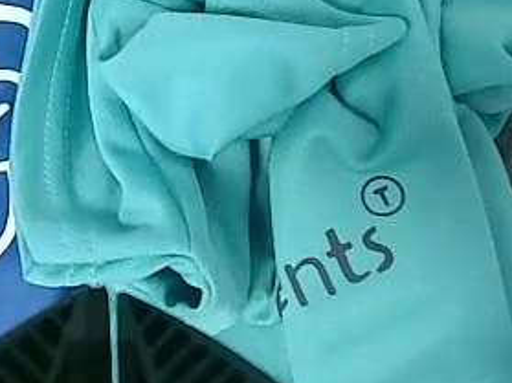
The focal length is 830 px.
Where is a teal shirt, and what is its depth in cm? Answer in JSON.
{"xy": [285, 50], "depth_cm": 20.9}
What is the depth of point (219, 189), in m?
0.234
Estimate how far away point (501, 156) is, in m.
0.256
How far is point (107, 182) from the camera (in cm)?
22.7
